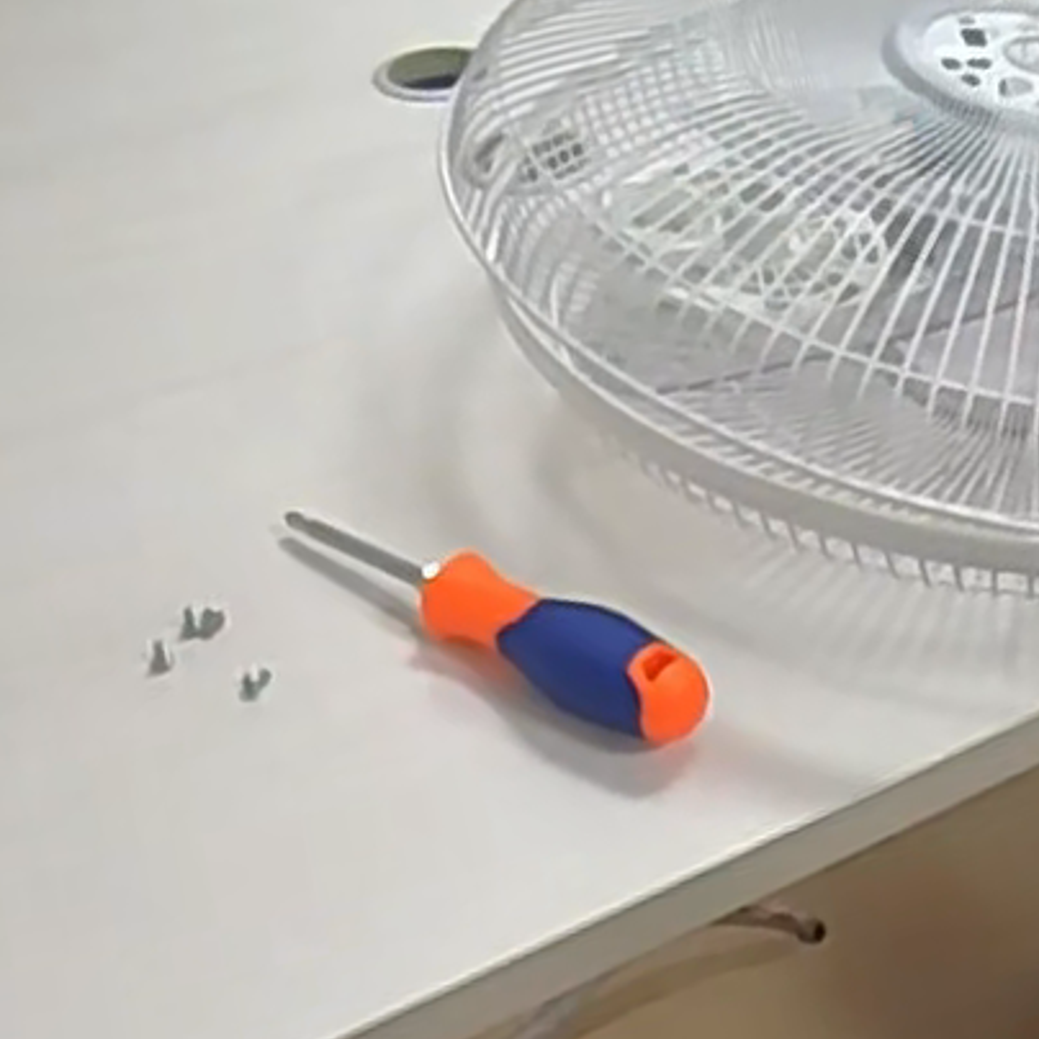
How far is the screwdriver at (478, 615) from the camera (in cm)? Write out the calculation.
Opposite edges: (289, 511), (705, 719)
Actual span parallel to the image plane ≈ 15.2 cm
Span in the image = √((705 − 289)² + (719 − 511)²) = 465 px
Focal length ≈ 1700 px
Distance = focal length × actual span ÷ span in the image = 1700 × 15.2 ÷ 465 = 55.6 cm
